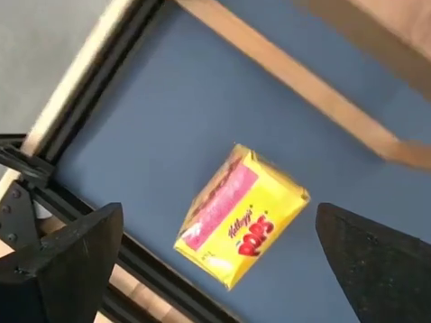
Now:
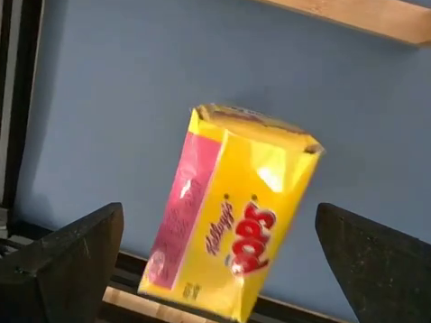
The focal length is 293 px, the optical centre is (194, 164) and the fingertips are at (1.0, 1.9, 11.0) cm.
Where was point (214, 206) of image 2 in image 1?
[242, 209]
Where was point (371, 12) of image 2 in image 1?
[364, 128]
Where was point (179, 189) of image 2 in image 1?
[225, 193]
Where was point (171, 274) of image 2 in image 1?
[200, 242]
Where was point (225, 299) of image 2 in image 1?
[226, 269]
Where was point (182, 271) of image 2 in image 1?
[208, 242]
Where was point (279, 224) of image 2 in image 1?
[274, 233]
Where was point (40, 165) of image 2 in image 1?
[91, 144]
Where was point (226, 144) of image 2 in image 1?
[261, 178]
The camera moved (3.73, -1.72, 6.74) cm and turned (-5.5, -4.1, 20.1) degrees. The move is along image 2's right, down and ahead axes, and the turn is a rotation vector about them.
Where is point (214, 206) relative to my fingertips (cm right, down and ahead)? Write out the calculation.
Match in image 1: (242, 209)
Lens distortion: small
Without the rotation = (242, 209) rotated by (5.5, 4.1, -20.1) degrees = (271, 159)
Parallax in x = 271 - 214 = 57 px
Pixels from centre = 271 - 194 = 77 px
Depth = (focal length × move right - pixels from centre × move ahead) / parallax = (293 × 3.73 - 77 × 6.74) / 57 = (1092.89 - 518.98) / 57 = 573.91 / 57 = 10.1 cm
Right of the camera = (x - centre x) × depth / focal length = (214 - 194) × 10.1 / 293 = 0.7 cm
Down from the camera = (y - centre y) × depth / focal length = (206 - 164) × 10.1 / 293 = 1.4 cm
From the fingertips = (right, down, depth) - fingertips = (0.7, 1.4, 10.1) - (1.0, 1.9, 11.0) = (-0.3, -0.5, -0.9) cm
Between the fingers? yes
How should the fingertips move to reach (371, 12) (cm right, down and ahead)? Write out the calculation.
Match in image 1: (364, 128)
Lens distortion: small, but the parallax is too slight for a reliable depth
Depth by eye ≈ 17.9 cm
Right of the camera ≈ 11.0 cm
Down from the camera ≈ -9.4 cm
From the fingertips = (right, down, depth) - fingertips = (11.0, -9.4, 17.9) - (1.0, 1.9, 11.0) = (10.0, -11.3, 6.9) cm
Between the fingers? no
